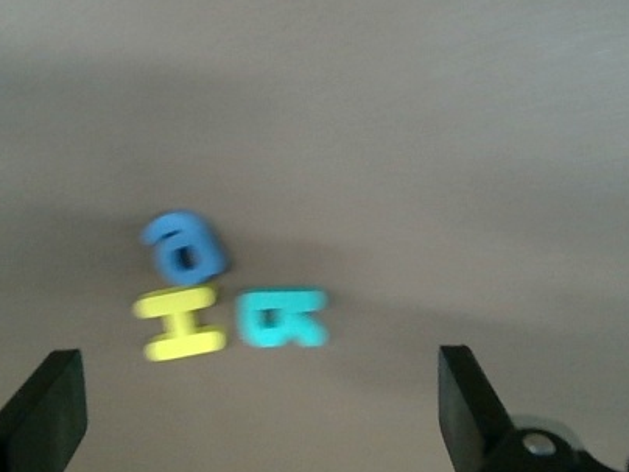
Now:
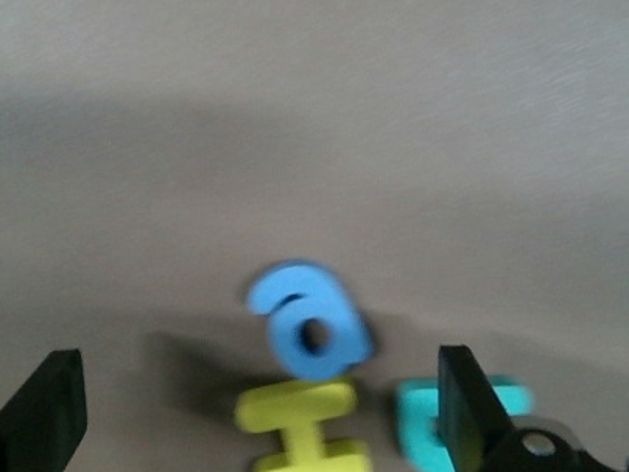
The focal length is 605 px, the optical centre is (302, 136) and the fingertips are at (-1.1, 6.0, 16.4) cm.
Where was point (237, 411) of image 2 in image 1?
[135, 304]
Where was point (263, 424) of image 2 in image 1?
[153, 313]
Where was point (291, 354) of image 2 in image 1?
[168, 269]
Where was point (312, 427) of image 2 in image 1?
[185, 315]
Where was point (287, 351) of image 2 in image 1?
[165, 267]
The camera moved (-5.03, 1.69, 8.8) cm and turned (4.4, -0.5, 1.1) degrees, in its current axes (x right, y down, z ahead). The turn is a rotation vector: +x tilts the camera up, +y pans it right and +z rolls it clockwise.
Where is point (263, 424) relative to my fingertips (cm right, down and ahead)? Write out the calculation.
In image 1: (153, 313)
Lens distortion: small
With the camera's turn undone = (153, 313) rotated by (-4.4, 0.5, -1.1) degrees = (159, 367)
Parallax in x = 159 − 263 = -104 px
Pixels from centre = 159 − 302 = -143 px
Depth = (focal length × move right − pixels from centre × move ahead) ÷ parallax = (605 × (-5.03) − (-143) × 8.8) ÷ (-104) = (-3043.15 − (-1258.4)) ÷ (-104) = -1784.75 ÷ (-104) = 17.2 cm
Right of the camera = (x − centre x) × depth ÷ focal length = (263 − 302) × 17.2 ÷ 605 = -1.1 cm
Down from the camera = (y − centre y) × depth ÷ focal length = (424 − 136) × 17.2 ÷ 605 = 8.2 cm
From the fingertips = (right, down, depth) − fingertips = (-1.1, 8.2, 17.2) − (-1.1, 6.0, 16.4) = (0.0, 2.2, 0.8) cm
If I closed now, would that point be between the fingertips? no
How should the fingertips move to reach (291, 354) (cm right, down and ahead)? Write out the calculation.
In image 1: (168, 269)
Lens distortion: small
With the camera's turn undone = (168, 269) rotated by (-4.4, 0.5, -1.1) degrees = (174, 321)
Parallax in x = 174 − 291 = -117 px
Pixels from centre = 174 − 302 = -128 px
Depth = (focal length × move right − pixels from centre × move ahead) ÷ parallax = (605 × (-5.03) − (-128) × 8.8) ÷ (-117) = (-3043.15 − (-1126.4)) ÷ (-117) = -1916.75 ÷ (-117) = 16.4 cm
Right of the camera = (x − centre x) × depth ÷ focal length = (291 − 302) × 16.4 ÷ 605 = -0.3 cm
Down from the camera = (y − centre y) × depth ÷ focal length = (354 − 136) × 16.4 ÷ 605 = 5.9 cm
From the fingertips = (right, down, depth) − fingertips = (-0.3, 5.9, 16.4) − (-1.1, 6.0, 16.4) = (0.8, -0.1, 0.0) cm
If I closed now, would that point be between the fingertips? yes
